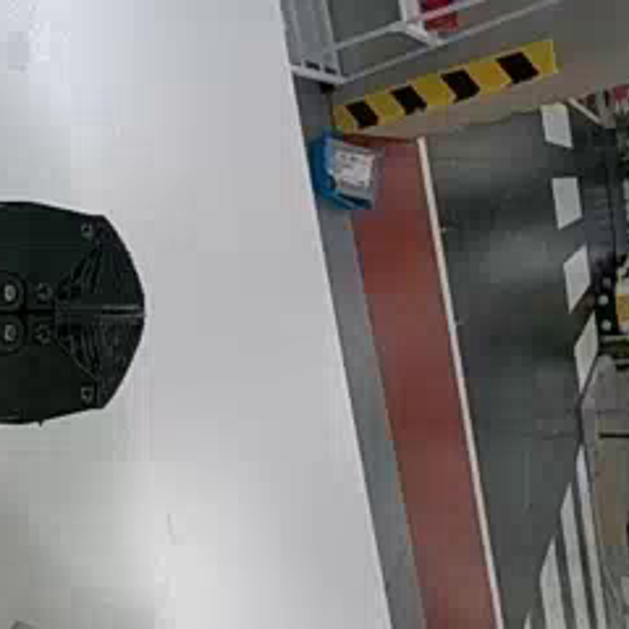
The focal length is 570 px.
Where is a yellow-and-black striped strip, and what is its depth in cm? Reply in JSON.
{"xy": [522, 64], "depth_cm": 178.4}
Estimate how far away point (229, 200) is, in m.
0.389
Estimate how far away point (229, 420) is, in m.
0.374
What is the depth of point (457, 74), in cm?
187.7
